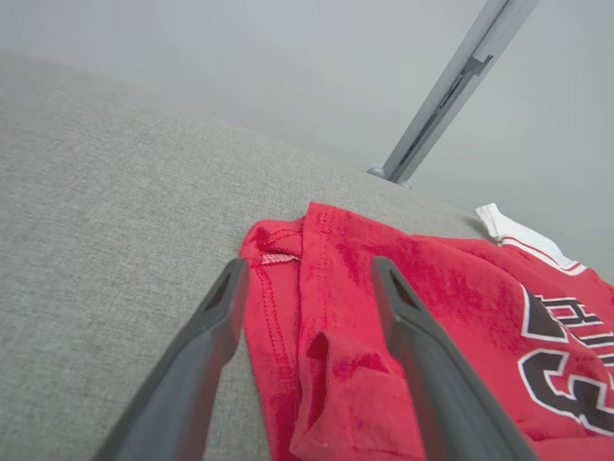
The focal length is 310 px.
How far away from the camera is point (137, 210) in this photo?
0.178m

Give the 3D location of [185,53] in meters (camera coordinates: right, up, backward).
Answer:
(-0.212, 0.311, -0.560)

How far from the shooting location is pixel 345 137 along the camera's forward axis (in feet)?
2.108

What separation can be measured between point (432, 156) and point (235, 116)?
1.328ft

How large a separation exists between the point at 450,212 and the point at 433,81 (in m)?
0.333

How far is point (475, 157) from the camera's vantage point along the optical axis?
0.632 metres

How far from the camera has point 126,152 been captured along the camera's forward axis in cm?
21.5

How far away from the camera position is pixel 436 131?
24.06 inches

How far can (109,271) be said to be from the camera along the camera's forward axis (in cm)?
14.6

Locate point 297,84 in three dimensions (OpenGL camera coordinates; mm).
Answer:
(-17, 268, -584)

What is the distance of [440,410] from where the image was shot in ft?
0.189

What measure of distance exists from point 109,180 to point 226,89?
471 millimetres

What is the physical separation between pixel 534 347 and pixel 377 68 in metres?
0.522

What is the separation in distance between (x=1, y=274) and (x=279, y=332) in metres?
0.121

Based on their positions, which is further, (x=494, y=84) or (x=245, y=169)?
(x=494, y=84)

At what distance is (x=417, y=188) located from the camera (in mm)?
691

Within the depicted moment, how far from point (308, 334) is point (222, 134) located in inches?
8.19

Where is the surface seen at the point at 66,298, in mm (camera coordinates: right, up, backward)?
(-101, -28, -131)

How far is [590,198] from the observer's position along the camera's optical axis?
665 mm

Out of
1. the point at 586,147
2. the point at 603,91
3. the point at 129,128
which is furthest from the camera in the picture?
the point at 586,147

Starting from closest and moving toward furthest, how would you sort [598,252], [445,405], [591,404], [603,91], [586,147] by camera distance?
[445,405] < [591,404] < [603,91] < [586,147] < [598,252]

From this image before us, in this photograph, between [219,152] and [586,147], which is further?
[586,147]

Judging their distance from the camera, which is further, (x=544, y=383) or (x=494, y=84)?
(x=494, y=84)
